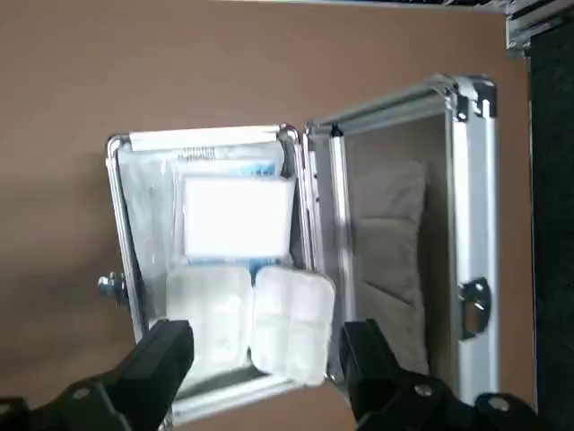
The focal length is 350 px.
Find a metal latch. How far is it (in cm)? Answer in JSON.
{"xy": [475, 295], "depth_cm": 18.0}
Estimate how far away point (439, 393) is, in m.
0.089
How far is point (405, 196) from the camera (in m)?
0.245
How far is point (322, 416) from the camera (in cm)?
48.1
